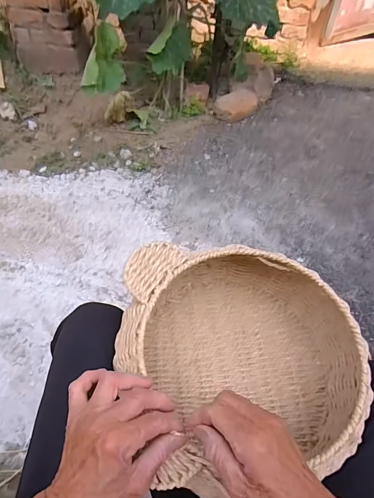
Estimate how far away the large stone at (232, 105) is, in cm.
160.9
